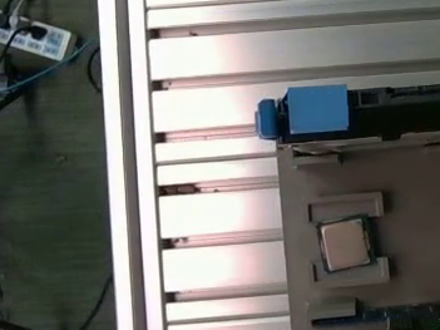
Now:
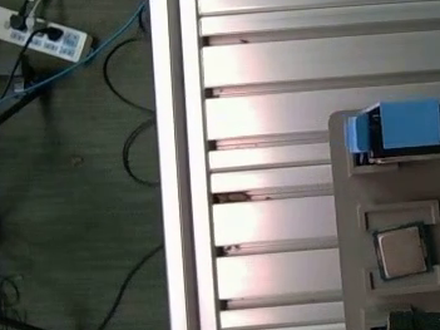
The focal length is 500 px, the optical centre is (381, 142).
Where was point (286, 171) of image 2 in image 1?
[235, 163]
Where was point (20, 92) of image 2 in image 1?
[3, 90]
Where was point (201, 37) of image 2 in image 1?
[148, 29]
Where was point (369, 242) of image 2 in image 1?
[313, 234]
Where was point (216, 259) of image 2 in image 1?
[162, 251]
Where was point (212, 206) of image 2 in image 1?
[159, 198]
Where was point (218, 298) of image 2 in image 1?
[165, 290]
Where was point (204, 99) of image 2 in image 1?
[152, 92]
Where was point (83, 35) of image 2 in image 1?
[67, 34]
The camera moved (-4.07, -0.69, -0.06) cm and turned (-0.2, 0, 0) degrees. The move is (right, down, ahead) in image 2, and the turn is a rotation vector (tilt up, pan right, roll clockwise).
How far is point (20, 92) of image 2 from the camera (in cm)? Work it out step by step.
Match in image 1: (3, 90)
Lens distortion: too large to triangulate
Depth: about 116.6 cm
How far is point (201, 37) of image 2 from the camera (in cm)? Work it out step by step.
Match in image 1: (148, 29)
Lens distortion: small
Corrected for the turn = (148, 29) rotated by (0.2, 0, 0) degrees = (148, 27)
Parallax in x = 148 - 201 = -53 px
Pixels from centre = 148 - 381 = -233 px
Depth = (focal length * move right - pixels from centre * move ahead) / parallax = (500 * (-4.07) - (-233) * (-0.06)) / (-53) = (-2035 - 13.98) / (-53) = -2048.98 / (-53) = 38.7 cm
